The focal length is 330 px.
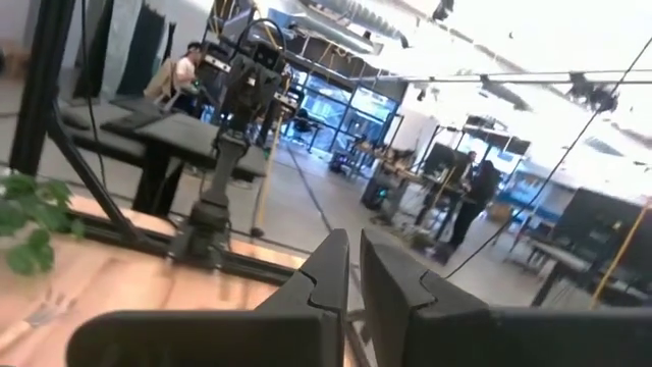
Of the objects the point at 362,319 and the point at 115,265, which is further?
the point at 362,319

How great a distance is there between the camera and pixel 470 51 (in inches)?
181.59

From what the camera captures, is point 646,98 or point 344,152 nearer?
point 646,98

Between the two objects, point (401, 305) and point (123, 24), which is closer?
point (401, 305)

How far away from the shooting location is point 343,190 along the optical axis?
5.89m

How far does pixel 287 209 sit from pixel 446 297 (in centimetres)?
390.9

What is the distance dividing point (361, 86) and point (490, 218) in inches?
122.82

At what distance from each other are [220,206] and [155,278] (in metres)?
0.20

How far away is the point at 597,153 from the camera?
4.31 metres

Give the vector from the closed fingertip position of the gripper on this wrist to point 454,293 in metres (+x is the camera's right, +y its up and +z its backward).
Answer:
(0.015, -0.002, 0.045)

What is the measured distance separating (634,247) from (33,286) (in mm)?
4022

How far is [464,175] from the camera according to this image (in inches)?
183.67

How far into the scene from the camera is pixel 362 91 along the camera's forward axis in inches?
235.88

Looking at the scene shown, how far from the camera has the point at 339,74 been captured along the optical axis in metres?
5.99

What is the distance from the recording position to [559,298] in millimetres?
2979

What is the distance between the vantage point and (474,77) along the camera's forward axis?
500.3cm

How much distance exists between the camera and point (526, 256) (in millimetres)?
5481

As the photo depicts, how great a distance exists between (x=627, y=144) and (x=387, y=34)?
349.0cm

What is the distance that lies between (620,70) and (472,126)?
1871mm

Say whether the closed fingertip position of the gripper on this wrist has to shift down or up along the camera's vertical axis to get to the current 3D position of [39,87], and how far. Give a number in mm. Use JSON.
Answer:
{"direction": "up", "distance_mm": 198}

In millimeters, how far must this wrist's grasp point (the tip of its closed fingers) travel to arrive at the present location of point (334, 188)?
5687

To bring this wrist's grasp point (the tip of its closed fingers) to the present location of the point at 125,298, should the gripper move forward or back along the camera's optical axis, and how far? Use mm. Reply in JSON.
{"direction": "forward", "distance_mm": 477}

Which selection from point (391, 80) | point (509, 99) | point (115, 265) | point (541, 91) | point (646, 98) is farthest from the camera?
point (391, 80)

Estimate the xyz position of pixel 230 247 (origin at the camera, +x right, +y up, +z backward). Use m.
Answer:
(-0.241, -0.160, -0.864)

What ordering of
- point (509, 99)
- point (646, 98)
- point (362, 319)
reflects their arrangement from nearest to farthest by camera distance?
point (362, 319) < point (646, 98) < point (509, 99)

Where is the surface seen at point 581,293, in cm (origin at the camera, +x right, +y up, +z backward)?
(228.1, -94.6, -288.8)

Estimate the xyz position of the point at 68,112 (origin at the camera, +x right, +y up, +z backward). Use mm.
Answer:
(-872, 251, -1123)
